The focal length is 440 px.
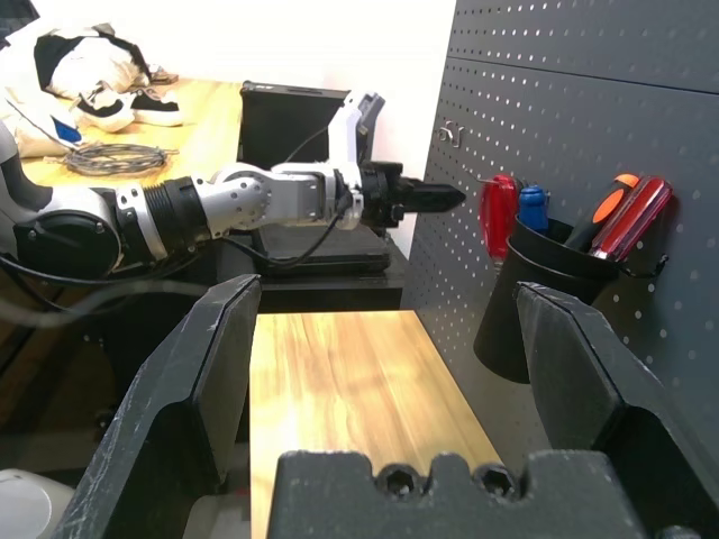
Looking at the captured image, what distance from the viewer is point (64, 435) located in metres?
1.14

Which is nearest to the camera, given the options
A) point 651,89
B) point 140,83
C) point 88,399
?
point 651,89

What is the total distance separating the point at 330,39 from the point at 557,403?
209.7cm

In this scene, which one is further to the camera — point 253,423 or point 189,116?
point 189,116

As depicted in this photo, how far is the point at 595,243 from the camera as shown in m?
0.33

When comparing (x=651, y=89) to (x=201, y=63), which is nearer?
(x=651, y=89)

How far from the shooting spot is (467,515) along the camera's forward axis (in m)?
0.05

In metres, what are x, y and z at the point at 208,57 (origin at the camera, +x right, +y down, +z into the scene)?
(-0.677, -0.982, 2.047)

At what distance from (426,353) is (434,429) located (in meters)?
0.16

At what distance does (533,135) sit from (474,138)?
127 mm

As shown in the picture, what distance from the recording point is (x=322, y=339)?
2.279 feet

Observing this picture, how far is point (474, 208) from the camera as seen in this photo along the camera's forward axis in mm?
592

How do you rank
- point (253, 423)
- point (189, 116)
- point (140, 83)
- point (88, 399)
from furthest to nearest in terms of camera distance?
point (140, 83)
point (189, 116)
point (88, 399)
point (253, 423)

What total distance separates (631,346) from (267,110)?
133.6 centimetres

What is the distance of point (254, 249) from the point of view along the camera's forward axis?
112.2cm

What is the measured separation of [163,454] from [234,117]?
165.2cm

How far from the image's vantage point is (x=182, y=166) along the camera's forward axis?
1033 mm

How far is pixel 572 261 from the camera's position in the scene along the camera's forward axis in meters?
0.29

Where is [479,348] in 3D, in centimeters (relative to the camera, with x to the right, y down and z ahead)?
(10.1, 6.4, 36.3)

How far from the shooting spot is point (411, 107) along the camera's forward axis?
1.17 meters

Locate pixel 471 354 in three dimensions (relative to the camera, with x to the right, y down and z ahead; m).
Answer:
(0.156, 0.113, 0.598)

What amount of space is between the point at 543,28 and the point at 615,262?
27.7 centimetres

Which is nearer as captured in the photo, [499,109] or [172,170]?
[499,109]
